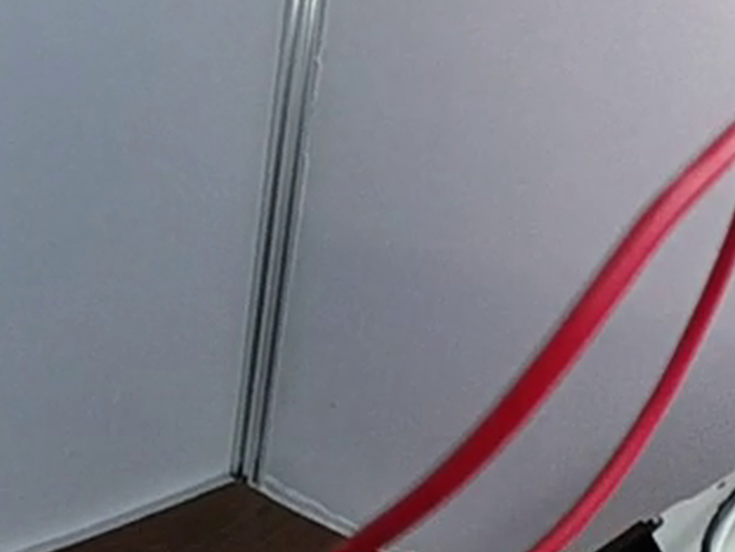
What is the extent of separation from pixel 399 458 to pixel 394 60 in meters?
0.434

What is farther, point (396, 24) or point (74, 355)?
point (396, 24)

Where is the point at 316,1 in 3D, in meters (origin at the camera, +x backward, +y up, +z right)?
(-0.860, 0.310, -0.054)

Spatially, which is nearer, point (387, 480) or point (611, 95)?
point (611, 95)

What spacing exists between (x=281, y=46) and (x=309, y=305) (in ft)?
0.983

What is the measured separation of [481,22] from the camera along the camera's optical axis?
2.516ft

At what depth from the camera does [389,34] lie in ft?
2.714

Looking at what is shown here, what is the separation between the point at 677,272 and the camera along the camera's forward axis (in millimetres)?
685

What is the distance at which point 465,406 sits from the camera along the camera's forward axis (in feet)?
2.689

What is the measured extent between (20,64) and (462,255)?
46.5 cm

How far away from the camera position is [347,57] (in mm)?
860

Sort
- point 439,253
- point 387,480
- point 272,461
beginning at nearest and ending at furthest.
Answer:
point 439,253, point 387,480, point 272,461

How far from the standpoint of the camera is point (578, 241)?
2.422 feet

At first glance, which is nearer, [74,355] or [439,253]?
[74,355]

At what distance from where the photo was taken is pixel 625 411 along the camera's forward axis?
0.721 metres

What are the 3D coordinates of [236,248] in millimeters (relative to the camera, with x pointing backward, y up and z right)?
(-886, 30, -147)

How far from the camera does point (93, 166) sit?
0.690 meters

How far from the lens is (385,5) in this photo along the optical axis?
0.826m

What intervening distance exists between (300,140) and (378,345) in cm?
24.9

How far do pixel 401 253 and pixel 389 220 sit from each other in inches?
1.48

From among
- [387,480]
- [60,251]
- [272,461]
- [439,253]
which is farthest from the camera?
[272,461]

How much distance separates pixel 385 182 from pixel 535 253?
0.187 meters

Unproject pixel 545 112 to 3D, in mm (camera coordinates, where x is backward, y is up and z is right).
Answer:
(-743, 154, 174)
